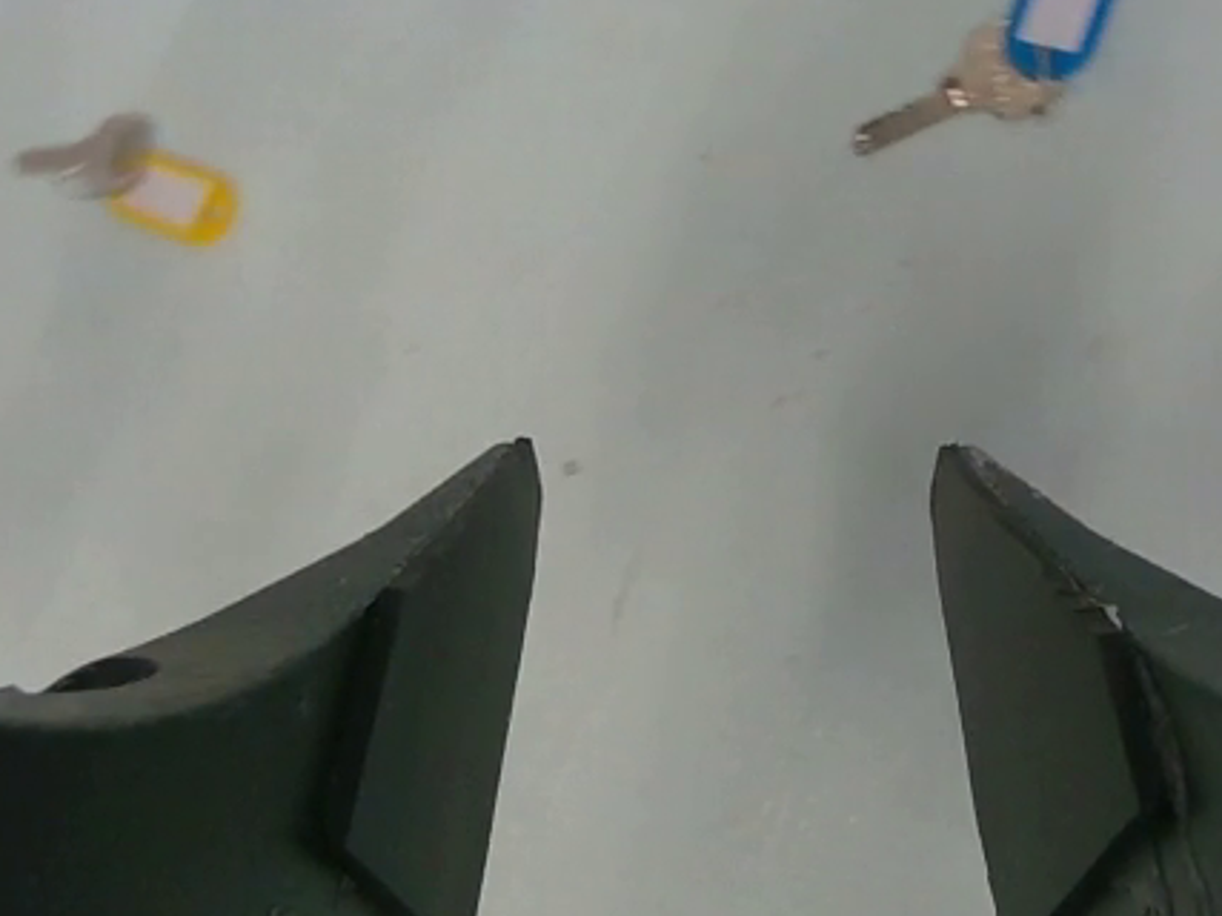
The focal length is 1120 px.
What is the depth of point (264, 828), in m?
0.066
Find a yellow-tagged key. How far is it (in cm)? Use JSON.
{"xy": [178, 201], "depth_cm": 33.5}
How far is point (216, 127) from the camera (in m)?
0.336
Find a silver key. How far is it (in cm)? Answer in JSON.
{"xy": [980, 81], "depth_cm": 27.1}
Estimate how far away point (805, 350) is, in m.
0.274
